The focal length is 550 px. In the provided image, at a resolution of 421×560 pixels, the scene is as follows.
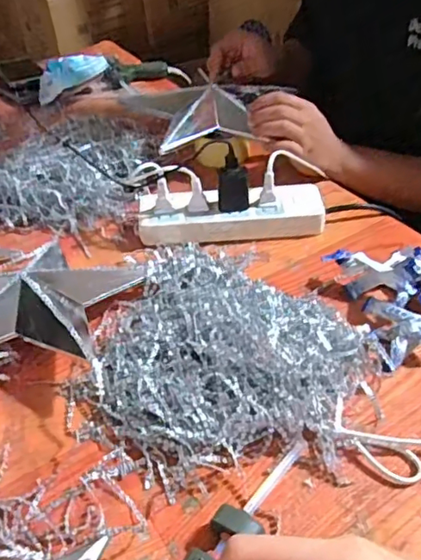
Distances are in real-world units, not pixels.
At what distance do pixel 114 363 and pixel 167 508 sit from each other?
5.66 inches

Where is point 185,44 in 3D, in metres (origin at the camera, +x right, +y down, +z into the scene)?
(-0.097, -0.909, 2.150)

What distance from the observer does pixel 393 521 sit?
394 millimetres

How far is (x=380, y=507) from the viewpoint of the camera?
402 millimetres

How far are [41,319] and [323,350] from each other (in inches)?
10.21

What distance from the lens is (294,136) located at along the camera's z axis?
2.340 ft

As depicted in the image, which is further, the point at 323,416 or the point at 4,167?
the point at 4,167

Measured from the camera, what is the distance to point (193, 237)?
0.668m

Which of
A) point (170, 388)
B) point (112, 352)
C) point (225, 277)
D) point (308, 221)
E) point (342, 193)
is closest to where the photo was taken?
point (170, 388)

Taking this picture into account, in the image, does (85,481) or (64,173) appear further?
(64,173)

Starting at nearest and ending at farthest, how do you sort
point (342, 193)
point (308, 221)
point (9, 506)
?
point (9, 506), point (308, 221), point (342, 193)

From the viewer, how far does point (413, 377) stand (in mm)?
496

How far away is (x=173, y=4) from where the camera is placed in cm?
206.0

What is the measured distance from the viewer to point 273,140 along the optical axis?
28.51 inches

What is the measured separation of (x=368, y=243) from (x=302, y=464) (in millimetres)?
323

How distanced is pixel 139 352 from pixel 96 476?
11.5 cm

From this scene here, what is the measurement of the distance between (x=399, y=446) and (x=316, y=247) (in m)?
0.286

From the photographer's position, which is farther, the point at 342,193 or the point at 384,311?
the point at 342,193

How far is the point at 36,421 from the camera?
482 millimetres

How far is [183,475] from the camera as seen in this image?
42.7 cm

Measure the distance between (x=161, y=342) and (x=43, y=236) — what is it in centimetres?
29.5

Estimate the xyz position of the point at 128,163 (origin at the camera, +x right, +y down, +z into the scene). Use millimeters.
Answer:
(-113, -162, 765)

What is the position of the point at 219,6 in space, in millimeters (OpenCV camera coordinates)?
(29, -933, 1910)
